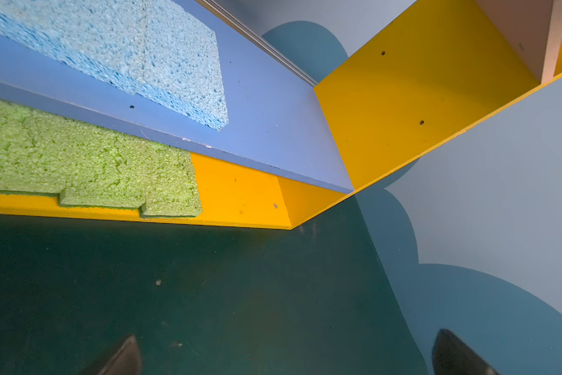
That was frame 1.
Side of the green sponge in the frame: left.
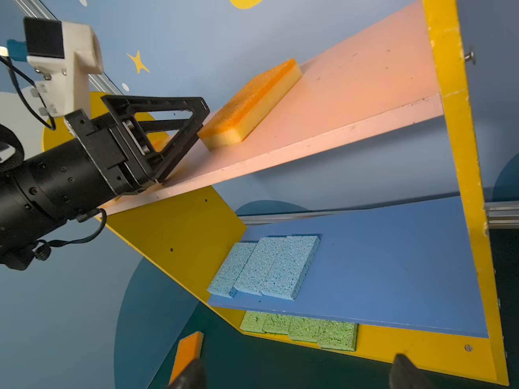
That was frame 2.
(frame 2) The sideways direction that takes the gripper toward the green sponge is right.
